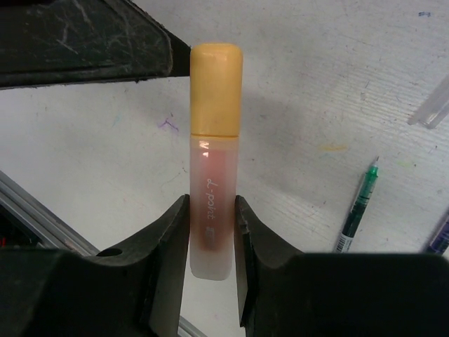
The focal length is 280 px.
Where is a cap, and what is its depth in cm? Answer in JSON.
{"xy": [215, 62], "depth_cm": 11.6}
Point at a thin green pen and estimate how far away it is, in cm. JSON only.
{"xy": [353, 221], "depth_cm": 21.1}
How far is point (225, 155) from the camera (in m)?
0.127
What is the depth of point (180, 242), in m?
0.108
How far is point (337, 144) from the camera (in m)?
0.218
